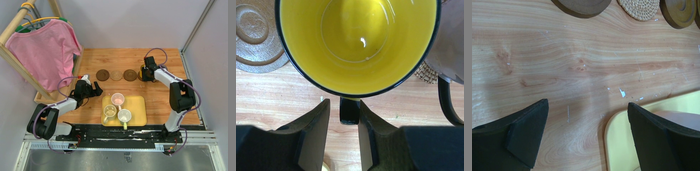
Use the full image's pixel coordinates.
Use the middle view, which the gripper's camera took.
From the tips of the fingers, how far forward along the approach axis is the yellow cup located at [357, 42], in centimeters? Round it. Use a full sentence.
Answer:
The forward offset of the yellow cup located at [357, 42] from the gripper's fingertips along the approach axis is 6 centimeters.
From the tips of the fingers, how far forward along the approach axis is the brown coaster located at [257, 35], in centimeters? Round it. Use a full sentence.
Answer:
The forward offset of the brown coaster located at [257, 35] from the gripper's fingertips along the approach axis is 6 centimeters.
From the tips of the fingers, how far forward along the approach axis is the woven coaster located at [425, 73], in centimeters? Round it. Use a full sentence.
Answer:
The forward offset of the woven coaster located at [425, 73] from the gripper's fingertips along the approach axis is 4 centimeters.
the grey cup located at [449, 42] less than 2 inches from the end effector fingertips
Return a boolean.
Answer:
false
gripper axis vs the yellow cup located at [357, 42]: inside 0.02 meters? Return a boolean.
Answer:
false
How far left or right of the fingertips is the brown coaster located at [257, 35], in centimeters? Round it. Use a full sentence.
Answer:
The side offset from the fingertips to the brown coaster located at [257, 35] works out to 10 centimeters to the left.
